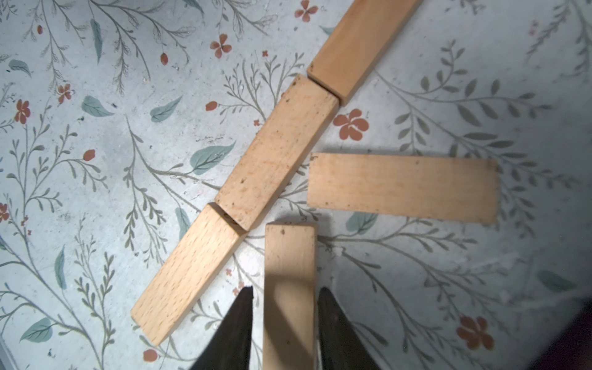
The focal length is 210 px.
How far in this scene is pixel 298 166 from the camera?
0.111 meters

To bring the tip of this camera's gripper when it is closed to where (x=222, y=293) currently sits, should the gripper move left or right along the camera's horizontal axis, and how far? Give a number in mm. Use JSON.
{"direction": "left", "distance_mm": 37}

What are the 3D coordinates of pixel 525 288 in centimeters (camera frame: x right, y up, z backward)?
(10.3, -4.3, -8.9)

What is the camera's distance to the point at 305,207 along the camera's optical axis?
0.369ft

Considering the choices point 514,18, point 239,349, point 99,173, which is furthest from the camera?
point 99,173

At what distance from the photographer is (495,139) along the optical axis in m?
0.095

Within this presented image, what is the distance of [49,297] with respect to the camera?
148 mm

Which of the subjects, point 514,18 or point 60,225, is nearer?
point 514,18

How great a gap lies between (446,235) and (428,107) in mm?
58

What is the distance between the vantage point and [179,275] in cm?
11.0

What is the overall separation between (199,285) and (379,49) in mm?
140

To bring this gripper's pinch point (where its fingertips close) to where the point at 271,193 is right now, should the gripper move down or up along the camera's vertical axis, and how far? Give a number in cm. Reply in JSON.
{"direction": "up", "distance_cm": 4.5}

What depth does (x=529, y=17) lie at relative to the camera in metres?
0.095

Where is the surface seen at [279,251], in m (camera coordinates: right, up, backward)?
(-0.003, -0.031, -0.098)

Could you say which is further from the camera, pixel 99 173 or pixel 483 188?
pixel 99 173

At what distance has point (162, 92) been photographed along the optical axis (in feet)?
0.453

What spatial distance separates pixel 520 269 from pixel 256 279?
0.122 metres

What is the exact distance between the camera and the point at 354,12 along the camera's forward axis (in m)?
0.100

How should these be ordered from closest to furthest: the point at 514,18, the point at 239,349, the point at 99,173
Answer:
the point at 239,349 < the point at 514,18 < the point at 99,173

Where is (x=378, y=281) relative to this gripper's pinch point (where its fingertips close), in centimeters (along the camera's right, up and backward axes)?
(4.5, 0.5, -0.7)

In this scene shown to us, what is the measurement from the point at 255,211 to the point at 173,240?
63mm

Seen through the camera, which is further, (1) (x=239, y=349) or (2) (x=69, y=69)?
(2) (x=69, y=69)

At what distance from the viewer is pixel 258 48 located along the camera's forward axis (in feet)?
0.409

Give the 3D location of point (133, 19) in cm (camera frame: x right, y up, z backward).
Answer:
(-10.9, 10.8, -14.8)

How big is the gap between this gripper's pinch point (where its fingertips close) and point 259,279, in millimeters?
25

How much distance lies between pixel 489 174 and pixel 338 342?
83 mm

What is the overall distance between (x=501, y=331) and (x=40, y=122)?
0.313m
